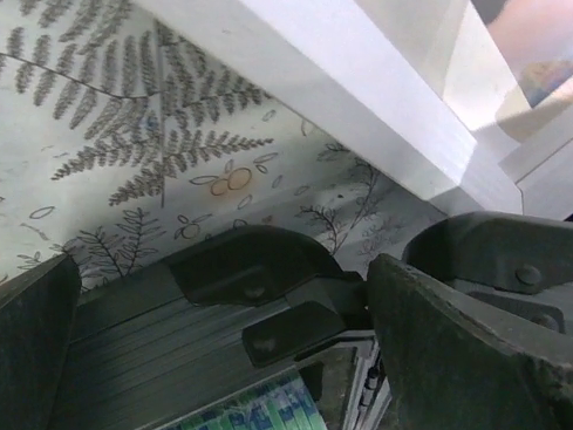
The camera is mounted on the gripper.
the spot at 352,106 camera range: 112 mm
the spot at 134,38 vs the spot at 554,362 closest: the spot at 554,362
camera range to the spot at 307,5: 95 mm
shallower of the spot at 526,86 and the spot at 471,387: the spot at 471,387
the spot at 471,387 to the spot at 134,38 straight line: 93 mm
